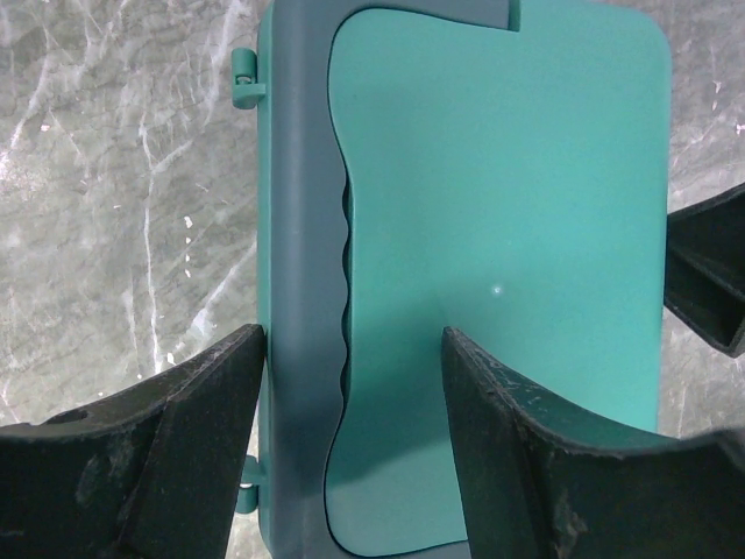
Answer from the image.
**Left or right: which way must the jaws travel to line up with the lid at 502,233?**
Right.

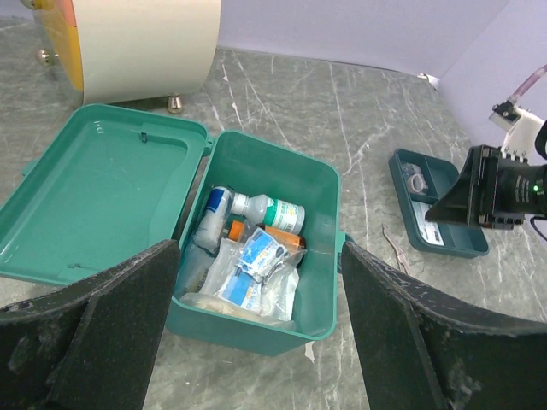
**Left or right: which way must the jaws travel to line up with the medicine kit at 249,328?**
Left.

